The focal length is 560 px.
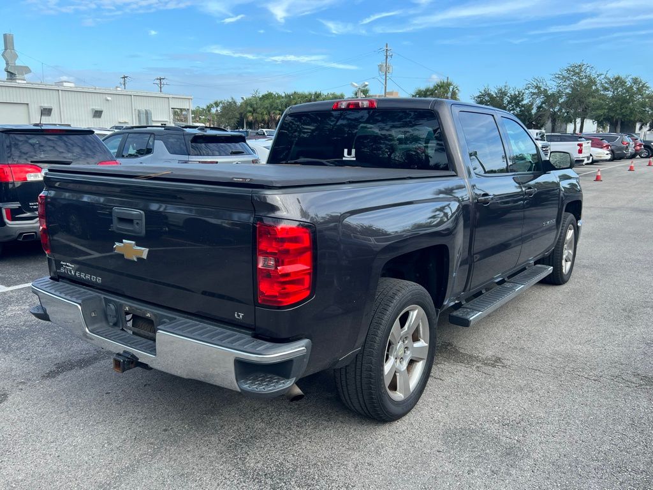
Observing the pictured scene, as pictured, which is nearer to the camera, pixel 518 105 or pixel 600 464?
pixel 600 464

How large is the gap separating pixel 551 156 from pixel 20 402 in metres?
5.22

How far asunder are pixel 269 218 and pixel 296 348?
615 mm

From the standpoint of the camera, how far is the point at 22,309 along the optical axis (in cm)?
526

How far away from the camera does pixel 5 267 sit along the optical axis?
6883 mm

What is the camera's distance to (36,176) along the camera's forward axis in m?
6.74

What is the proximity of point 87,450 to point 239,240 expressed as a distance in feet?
4.90

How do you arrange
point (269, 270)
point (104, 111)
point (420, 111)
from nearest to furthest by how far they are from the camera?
point (269, 270) < point (420, 111) < point (104, 111)

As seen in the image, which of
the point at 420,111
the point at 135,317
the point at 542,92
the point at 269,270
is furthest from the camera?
the point at 542,92

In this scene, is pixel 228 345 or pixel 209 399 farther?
pixel 209 399

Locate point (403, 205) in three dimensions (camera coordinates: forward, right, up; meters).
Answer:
(3.22, 0.44, 0.23)

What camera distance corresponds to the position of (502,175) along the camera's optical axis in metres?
4.53

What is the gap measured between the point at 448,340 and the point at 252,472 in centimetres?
236

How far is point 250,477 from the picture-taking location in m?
2.79

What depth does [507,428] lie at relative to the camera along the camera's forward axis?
3.26m

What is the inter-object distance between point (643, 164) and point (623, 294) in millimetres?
29334

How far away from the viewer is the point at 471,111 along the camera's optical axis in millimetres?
4449

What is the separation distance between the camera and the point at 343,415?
3.42 m

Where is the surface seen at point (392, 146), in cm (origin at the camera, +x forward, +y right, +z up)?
(425, 50, 75)

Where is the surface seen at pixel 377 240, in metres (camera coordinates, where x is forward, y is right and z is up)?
(2.94, 0.27, 0.02)

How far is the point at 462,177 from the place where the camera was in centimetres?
395

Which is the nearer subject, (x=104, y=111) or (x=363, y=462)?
(x=363, y=462)

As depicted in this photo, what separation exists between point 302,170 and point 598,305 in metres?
3.71
